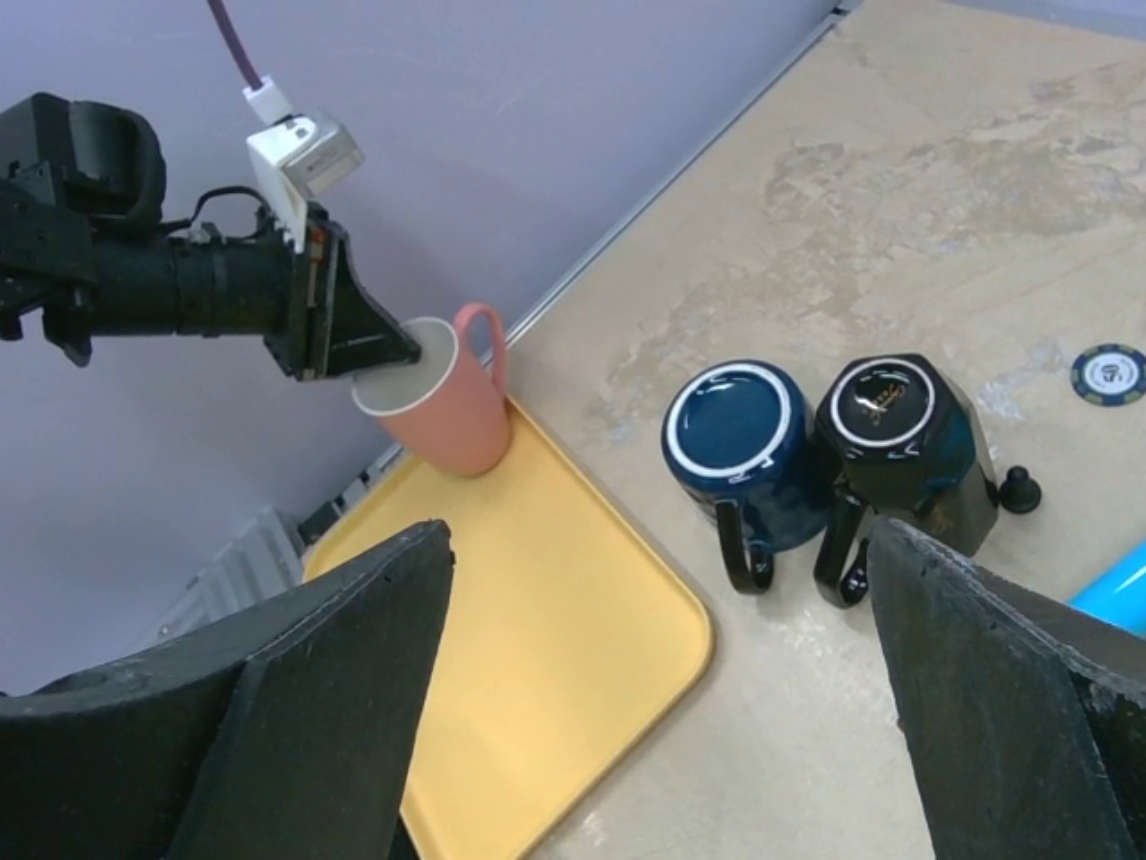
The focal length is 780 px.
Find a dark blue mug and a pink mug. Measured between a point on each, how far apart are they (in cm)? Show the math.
Dark blue mug: at (754, 466), depth ≈ 39.8 cm
Pink mug: at (432, 398), depth ≈ 50.9 cm
Difference in the image plane ≈ 20.2 cm
Depth difference = 50.9 - 39.8 = 11.1 cm
Total distance = √(difference in the image plane² + depth difference²) = √(20.2² + 11.1²) = 23.0 cm
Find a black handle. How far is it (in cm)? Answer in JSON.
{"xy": [749, 556], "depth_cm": 42.2}
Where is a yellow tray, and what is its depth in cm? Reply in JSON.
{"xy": [575, 644], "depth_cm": 48.8}
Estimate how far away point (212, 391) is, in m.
0.60
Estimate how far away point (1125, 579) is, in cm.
35.0
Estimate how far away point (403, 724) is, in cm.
12.5
